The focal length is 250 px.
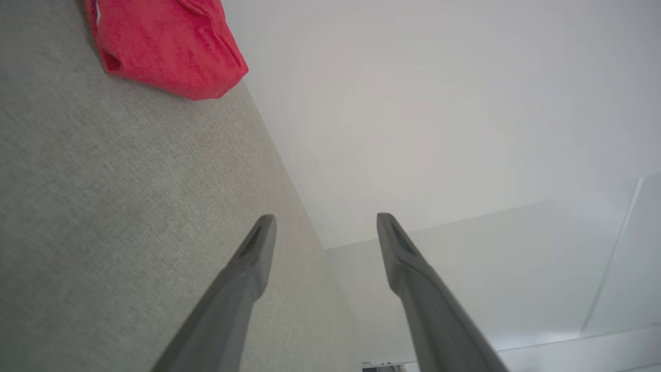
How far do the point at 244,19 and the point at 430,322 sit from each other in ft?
2.05

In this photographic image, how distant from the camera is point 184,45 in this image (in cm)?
18.8

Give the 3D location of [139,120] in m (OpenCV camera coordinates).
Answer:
(-0.137, -0.055, 0.178)

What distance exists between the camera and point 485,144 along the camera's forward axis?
2.109 ft

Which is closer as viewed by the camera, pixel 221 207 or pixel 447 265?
pixel 221 207

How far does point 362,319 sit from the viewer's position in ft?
3.80

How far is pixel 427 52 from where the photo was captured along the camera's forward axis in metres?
0.53

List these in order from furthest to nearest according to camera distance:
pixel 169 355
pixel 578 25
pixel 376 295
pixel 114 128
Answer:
pixel 376 295, pixel 578 25, pixel 114 128, pixel 169 355

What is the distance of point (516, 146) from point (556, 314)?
2.966ft

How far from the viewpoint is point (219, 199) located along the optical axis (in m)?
0.25

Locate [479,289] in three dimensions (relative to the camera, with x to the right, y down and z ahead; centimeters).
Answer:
(58.8, 36.3, 98.3)

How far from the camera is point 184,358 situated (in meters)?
0.05

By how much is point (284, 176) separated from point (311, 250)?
15.5 centimetres

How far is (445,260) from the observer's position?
2.937 feet

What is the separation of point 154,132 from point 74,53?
63mm

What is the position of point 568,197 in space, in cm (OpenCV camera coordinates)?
(70.2, 0.1, 72.3)

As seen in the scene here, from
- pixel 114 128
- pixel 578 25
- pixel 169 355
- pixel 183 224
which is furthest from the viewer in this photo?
pixel 578 25

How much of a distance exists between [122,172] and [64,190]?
0.04 m

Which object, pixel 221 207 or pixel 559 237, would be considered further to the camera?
pixel 559 237

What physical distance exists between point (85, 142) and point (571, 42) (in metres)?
0.79

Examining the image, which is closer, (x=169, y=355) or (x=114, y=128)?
(x=169, y=355)

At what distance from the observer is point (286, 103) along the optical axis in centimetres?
60.1

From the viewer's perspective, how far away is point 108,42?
0.15 m
